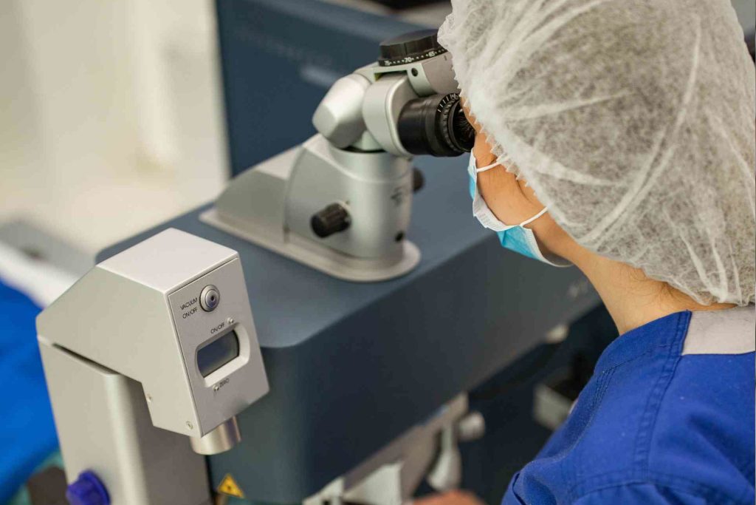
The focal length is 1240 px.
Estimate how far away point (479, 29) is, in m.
1.164
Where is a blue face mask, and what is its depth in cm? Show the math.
Location: (503, 231)
Endpoints: (467, 168), (555, 265)
Size in pixels = √((555 - 467)² + (265 - 168)²) = 131 px
Actual size ≈ 13.0 cm
Depth = focal length · actual size / size in pixels = 1240 · 13.0 / 131 = 123.1 cm
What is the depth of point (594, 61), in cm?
108.3
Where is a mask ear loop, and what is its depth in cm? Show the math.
Location: (523, 222)
Endpoints: (483, 166), (532, 221)
Size in pixels = √((532 - 483)² + (221 - 166)²) = 74 px
Actual size ≈ 7.1 cm
Depth = focal length · actual size / size in pixels = 1240 · 7.1 / 74 = 119.0 cm
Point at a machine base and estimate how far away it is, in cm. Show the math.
Location: (322, 253)
Endpoints: (199, 219), (407, 273)
Size in pixels = √((407 - 199)² + (273 - 219)²) = 215 px
Actual size ≈ 24.1 cm
Depth = focal length · actual size / size in pixels = 1240 · 24.1 / 215 = 139.0 cm
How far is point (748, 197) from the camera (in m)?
1.124
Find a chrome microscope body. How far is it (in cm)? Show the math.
Location: (354, 166)
Endpoints: (280, 253), (449, 58)
Size in pixels = √((449 - 280)² + (253 - 58)²) = 258 px
Actual size ≈ 27.8 cm
Depth = focal length · actual size / size in pixels = 1240 · 27.8 / 258 = 133.6 cm
